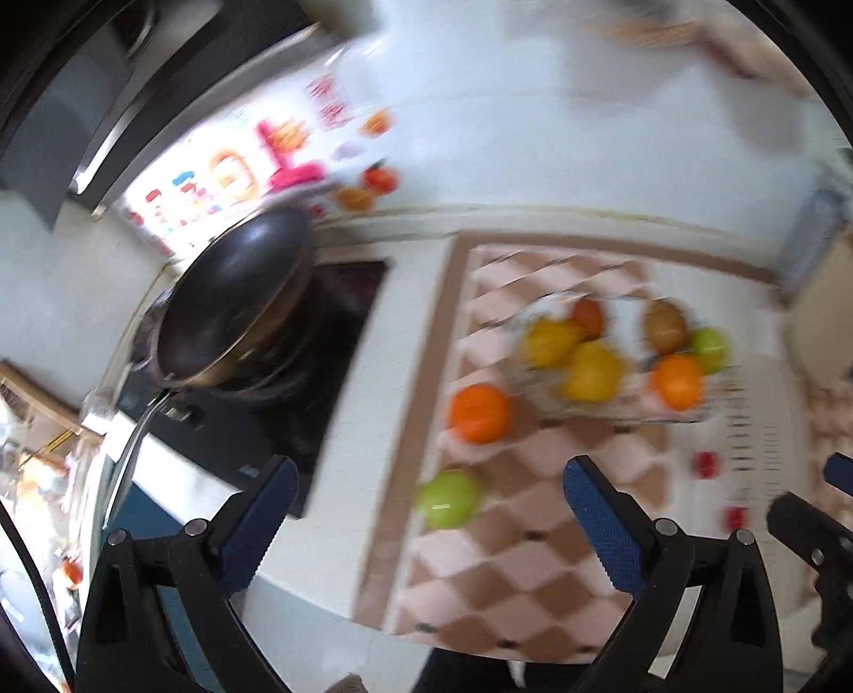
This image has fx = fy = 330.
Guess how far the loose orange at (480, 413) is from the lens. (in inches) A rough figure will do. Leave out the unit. 12
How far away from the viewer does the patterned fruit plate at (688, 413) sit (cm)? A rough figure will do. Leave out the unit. 27
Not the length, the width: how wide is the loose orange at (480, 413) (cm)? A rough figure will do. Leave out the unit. 7
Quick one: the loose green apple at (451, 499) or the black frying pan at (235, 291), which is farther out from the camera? black frying pan
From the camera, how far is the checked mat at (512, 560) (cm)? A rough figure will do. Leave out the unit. 27
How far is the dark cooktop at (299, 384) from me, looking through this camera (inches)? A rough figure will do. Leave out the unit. 17
